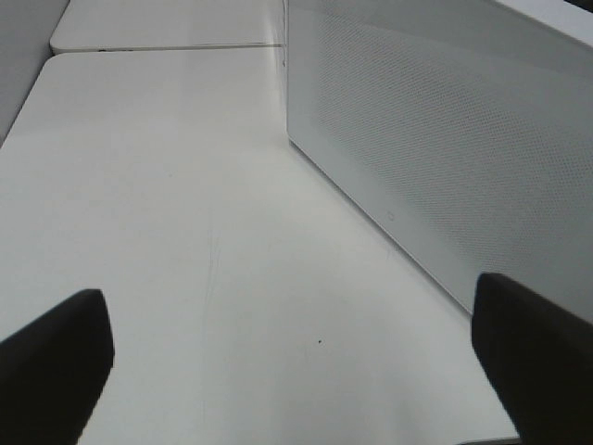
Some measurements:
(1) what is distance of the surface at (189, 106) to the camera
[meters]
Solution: Close to 0.611 m.
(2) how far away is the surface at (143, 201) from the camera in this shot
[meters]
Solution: The depth is 0.498 m.
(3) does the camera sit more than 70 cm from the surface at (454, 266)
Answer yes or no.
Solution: no
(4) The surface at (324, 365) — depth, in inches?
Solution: That's 14.9 in.
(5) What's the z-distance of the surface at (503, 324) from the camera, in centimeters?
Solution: About 10.7 cm from the camera.
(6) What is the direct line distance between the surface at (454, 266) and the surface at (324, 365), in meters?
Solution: Straight line: 0.137 m.
